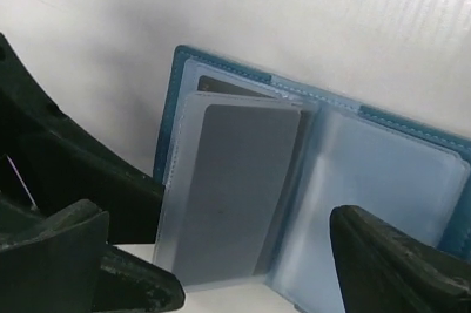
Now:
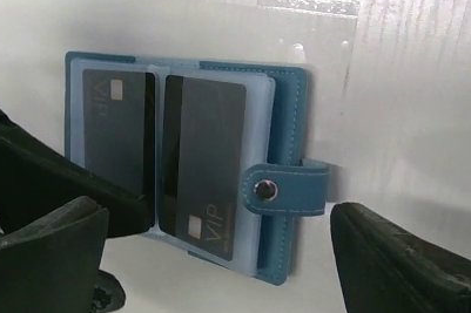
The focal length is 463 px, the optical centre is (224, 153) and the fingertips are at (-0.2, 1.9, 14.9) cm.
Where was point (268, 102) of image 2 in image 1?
[457, 186]
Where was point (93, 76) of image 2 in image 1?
[214, 87]
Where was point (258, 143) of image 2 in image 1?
[436, 224]
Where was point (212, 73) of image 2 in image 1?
[383, 128]
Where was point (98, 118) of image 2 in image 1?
[211, 137]
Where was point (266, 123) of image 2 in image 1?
[449, 207]
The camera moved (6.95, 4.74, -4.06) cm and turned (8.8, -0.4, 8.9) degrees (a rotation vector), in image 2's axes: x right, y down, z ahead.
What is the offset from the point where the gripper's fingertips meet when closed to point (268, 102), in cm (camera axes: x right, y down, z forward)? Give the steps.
In image 1: (457, 186)
Lens distortion: small
Without the rotation = (457, 186) rotated by (-8.8, 0.4, -8.9) degrees = (473, 221)
Parallax in x = 473 − 268 = 205 px
Pixels from centre = 473 − 224 = 249 px
Depth = (focal length × move right − pixels from centre × move ahead) / parallax = (463 × 6.95 − 249 × (-4.06)) / 205 = (3217.85 − (-1010.94)) / 205 = 4228.79 / 205 = 20.6 cm
Right of the camera = (x − centre x) × depth / focal length = (268 − 224) × 20.6 / 463 = 2.0 cm
Down from the camera = (y − centre y) × depth / focal length = (102 − 153) × 20.6 / 463 = -2.3 cm
From the fingertips = (right, down, depth) − fingertips = (2.0, -2.3, 20.6) − (-0.2, 1.9, 14.9) = (2.2, -4.2, 5.7) cm
Between the fingers? no
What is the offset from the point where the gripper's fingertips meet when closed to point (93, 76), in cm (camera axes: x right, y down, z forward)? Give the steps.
In image 1: (214, 87)
Lens distortion: small
Without the rotation = (214, 87) rotated by (-8.8, 0.4, -8.9) degrees = (213, 160)
Parallax in x = 213 − 93 = 120 px
Pixels from centre = 213 − 224 = -11 px
Depth = (focal length × move right − pixels from centre × move ahead) / parallax = (463 × 6.95 − (-11) × (-4.06)) / 120 = (3217.85 − 44.66) / 120 = 3173.19 / 120 = 26.4 cm
Right of the camera = (x − centre x) × depth / focal length = (93 − 224) × 26.4 / 463 = -7.5 cm
Down from the camera = (y − centre y) × depth / focal length = (76 − 153) × 26.4 / 463 = -4.4 cm
From the fingertips = (right, down, depth) − fingertips = (-7.5, -4.4, 26.4) − (-0.2, 1.9, 14.9) = (-7.3, -6.3, 11.5) cm
Between the fingers? no
